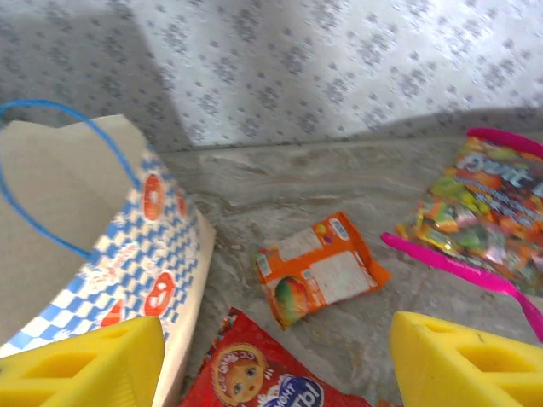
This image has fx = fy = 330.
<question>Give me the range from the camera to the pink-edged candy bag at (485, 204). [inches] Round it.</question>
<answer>16 inches</answer>
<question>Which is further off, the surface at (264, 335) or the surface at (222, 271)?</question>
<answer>the surface at (222, 271)</answer>
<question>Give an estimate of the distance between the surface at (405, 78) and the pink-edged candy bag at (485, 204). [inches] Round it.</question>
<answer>9 inches</answer>
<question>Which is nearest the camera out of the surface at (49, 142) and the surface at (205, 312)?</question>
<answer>the surface at (49, 142)</answer>
